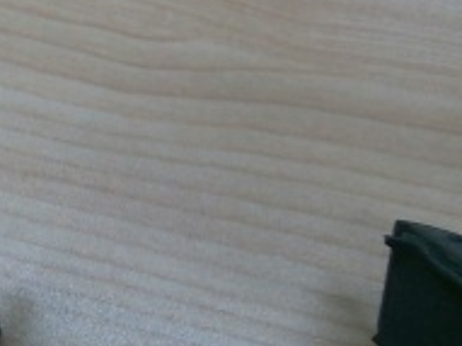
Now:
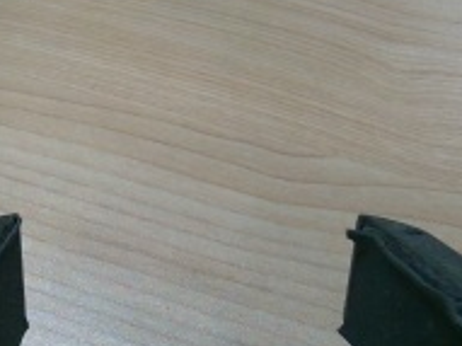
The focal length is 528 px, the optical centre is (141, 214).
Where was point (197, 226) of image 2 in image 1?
[32, 123]
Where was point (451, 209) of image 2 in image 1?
[322, 92]
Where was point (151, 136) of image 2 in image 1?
out of view
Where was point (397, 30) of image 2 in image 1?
out of view
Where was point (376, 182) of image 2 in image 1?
[242, 66]
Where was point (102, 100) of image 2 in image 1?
out of view
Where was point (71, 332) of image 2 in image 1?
out of view
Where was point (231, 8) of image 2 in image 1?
out of view
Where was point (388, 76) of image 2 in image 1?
out of view
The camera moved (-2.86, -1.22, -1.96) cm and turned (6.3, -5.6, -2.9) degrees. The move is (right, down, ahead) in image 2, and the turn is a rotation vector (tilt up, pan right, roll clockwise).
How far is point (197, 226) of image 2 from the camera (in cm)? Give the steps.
Same point in image 1: (32, 123)
Lens distortion: small
Corrected for the turn = (32, 123) rotated by (-6.3, 5.6, 2.9) degrees = (89, 179)
Disparity in x = 89 - 197 = -108 px
Pixels from centre = 89 - 141 = -52 px
Depth = (focal length × move right - pixels from centre × move ahead) / disparity = (528 × (-2.86) - (-52) × (-1.96)) / (-108) = (-1510.08 - 101.92) / (-108) = -1612 / (-108) = 14.9 cm
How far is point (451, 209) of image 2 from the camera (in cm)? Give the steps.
Same point in image 1: (322, 92)
Lens distortion: small
Corrected for the turn = (322, 92) rotated by (-6.3, 5.6, 2.9) degrees = (383, 159)
Disparity in x = 383 - 451 = -68 px
Pixels from centre = 383 - 141 = 242 px
Depth = (focal length × move right - pixels from centre × move ahead) / disparity = (528 × (-2.86) - 242 × (-1.96)) / (-68) = (-1510.08 - (-474.32)) / (-68) = -1035.76 / (-68) = 15.2 cm
